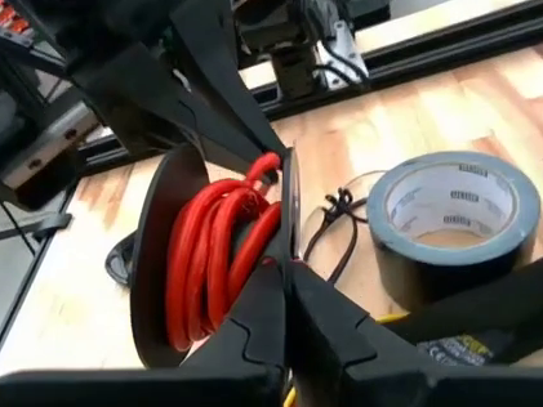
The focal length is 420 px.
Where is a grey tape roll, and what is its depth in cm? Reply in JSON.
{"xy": [461, 192], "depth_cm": 31.6}
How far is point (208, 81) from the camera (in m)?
0.171
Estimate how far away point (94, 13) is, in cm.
17.0
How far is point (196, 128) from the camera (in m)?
0.167
